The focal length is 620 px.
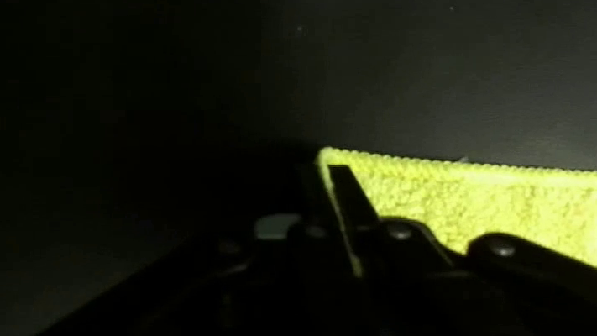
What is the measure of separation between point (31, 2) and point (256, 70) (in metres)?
0.068

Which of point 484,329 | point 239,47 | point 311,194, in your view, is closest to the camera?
point 484,329

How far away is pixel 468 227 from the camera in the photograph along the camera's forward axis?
19.9cm

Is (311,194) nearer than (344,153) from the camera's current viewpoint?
Yes

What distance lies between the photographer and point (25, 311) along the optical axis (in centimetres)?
17.5

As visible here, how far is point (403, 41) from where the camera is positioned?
187 millimetres

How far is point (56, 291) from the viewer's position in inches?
6.94

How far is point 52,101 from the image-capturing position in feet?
0.555

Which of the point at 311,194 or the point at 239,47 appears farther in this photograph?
the point at 239,47

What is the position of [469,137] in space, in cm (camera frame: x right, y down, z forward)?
(5.1, -1.0, 19.5)

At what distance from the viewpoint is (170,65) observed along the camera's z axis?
175 mm

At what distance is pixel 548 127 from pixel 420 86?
0.137 feet

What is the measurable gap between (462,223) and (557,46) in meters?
0.060

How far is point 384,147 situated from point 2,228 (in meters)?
0.115

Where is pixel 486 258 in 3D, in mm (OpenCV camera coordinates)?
(36, 17, 128)

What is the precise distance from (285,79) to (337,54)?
1.7 cm

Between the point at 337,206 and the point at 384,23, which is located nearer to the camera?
the point at 337,206

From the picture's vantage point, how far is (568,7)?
196mm

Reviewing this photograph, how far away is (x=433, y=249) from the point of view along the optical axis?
0.129m

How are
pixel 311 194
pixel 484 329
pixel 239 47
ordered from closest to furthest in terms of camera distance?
pixel 484 329 → pixel 311 194 → pixel 239 47

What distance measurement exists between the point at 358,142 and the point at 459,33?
0.044m

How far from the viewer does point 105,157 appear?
17.4 centimetres

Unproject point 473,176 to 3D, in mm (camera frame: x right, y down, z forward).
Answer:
(52, 2, 197)
